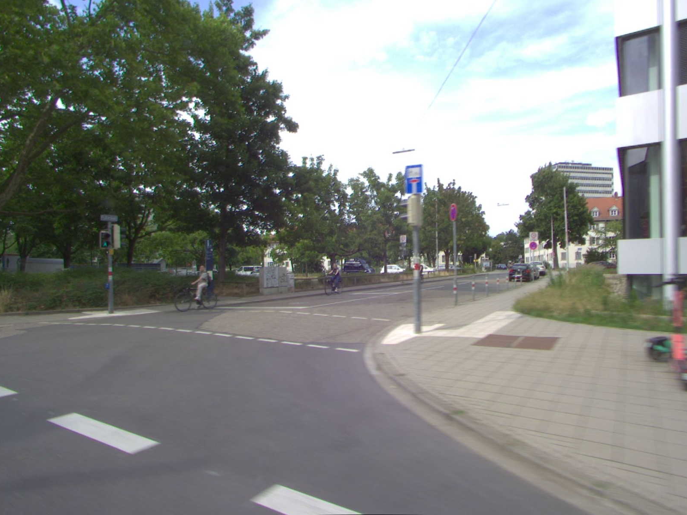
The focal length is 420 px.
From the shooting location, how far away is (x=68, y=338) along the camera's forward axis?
377 inches

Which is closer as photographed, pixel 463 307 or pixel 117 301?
pixel 463 307

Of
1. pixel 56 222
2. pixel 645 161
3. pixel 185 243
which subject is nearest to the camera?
pixel 645 161

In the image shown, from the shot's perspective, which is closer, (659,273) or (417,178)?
(417,178)

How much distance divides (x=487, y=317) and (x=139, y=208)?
78.4ft

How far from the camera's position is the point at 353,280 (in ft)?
105

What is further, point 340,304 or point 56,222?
point 56,222

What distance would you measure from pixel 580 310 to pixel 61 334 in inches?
507

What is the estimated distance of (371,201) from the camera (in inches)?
1681

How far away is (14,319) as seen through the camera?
14.8 metres

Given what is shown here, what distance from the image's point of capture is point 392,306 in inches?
628

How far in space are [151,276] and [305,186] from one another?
9.47m

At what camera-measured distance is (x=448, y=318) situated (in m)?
11.6

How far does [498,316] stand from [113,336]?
9.52 m

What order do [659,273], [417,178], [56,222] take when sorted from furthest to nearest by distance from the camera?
[56,222], [659,273], [417,178]

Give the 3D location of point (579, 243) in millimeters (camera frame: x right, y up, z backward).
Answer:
(42750, 2498, -73941)

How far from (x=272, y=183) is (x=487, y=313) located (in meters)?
14.9

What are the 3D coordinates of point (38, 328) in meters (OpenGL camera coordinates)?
(-8.29, -1.86, -12.02)

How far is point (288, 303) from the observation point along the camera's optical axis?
59.9ft

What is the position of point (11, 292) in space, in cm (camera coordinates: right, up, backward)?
(-1237, -126, -1654)

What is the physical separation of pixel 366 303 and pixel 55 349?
35.1 feet

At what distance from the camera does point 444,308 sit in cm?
1407

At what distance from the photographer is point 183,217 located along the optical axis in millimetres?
25807
